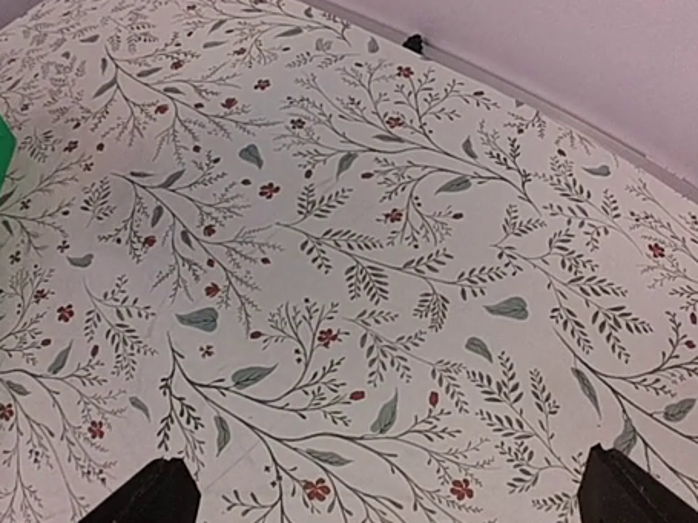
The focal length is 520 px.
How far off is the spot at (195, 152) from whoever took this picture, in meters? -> 0.465
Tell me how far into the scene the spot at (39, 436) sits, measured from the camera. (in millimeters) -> 331
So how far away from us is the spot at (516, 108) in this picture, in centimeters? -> 46.9
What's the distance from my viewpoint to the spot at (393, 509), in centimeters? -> 29.9
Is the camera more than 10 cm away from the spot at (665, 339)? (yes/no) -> yes
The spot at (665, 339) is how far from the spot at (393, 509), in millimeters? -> 231
